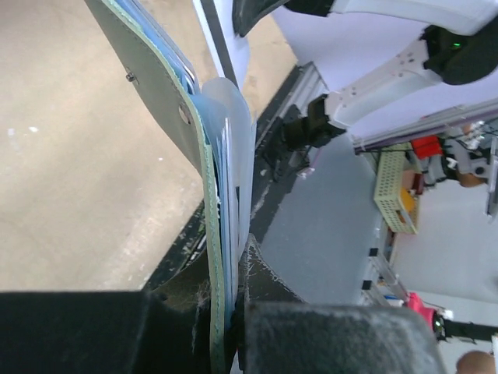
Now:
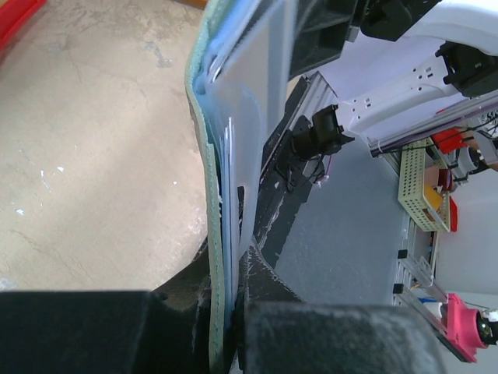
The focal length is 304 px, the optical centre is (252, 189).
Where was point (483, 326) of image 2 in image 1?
[437, 324]
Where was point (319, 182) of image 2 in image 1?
[304, 174]
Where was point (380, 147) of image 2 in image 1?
[363, 146]
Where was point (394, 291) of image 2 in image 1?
[363, 287]
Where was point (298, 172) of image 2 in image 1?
[285, 162]
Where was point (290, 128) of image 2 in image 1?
[281, 116]
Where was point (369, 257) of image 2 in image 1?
[343, 253]
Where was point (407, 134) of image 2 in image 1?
[390, 136]
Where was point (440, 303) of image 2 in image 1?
[400, 301]
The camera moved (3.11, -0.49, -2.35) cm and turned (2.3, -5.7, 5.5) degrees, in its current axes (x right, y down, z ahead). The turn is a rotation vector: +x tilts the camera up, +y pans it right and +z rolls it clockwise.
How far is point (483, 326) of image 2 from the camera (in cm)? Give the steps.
Match in image 1: (437, 324)
Lens distortion: small
With the camera's turn undone = (437, 324) rotated by (-2.3, 5.7, -5.5) degrees = (500, 328)
Disparity in x = 500 - 483 = 17 px
Pixels from centre = 500 - 252 = 248 px
Depth = (focal length * move right - pixels from centre * move ahead) / disparity = (304 * 3.11 - 248 * (-2.35)) / 17 = (945.44 - (-582.8)) / 17 = 1528.24 / 17 = 89.9 cm
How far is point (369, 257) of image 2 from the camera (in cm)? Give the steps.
Match in image 1: (343, 253)
Lens distortion: small
With the camera's turn undone = (343, 253) rotated by (-2.3, 5.7, -5.5) degrees = (385, 258)
Disparity in x = 385 - 369 = 16 px
Pixels from centre = 385 - 252 = 133 px
Depth = (focal length * move right - pixels from centre * move ahead) / disparity = (304 * 3.11 - 133 * (-2.35)) / 16 = (945.44 - (-312.55)) / 16 = 1257.99 / 16 = 78.6 cm
